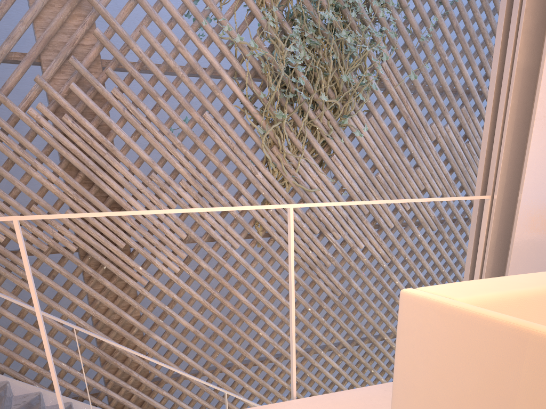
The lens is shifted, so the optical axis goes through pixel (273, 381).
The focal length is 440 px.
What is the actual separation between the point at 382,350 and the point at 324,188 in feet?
3.89

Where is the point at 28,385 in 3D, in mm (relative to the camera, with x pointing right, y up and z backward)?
(-1211, -26, -2173)

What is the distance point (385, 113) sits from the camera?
259 centimetres

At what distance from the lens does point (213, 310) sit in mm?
2481

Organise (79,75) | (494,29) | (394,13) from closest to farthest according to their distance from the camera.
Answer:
(79,75), (394,13), (494,29)

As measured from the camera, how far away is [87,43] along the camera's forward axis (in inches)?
75.4

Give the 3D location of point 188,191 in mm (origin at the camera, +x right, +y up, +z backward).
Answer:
(-427, 957, -2216)

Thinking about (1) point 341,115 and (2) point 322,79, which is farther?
(1) point 341,115

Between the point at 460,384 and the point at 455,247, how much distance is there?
2.81m

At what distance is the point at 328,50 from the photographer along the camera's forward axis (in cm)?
230

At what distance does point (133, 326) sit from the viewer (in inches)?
94.4

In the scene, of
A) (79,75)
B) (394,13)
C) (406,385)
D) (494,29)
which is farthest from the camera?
(494,29)

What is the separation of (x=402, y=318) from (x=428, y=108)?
2.53 metres

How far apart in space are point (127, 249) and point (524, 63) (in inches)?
71.8

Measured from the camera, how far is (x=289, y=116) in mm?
2295

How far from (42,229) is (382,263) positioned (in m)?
1.97

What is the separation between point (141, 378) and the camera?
95.9 inches

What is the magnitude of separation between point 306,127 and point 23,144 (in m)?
1.38

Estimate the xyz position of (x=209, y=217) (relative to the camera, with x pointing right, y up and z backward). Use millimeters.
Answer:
(-334, 856, -2298)

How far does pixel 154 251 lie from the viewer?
224cm

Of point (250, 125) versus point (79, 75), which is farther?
point (250, 125)

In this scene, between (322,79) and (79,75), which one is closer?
(79,75)

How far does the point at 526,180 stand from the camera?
3.49ft
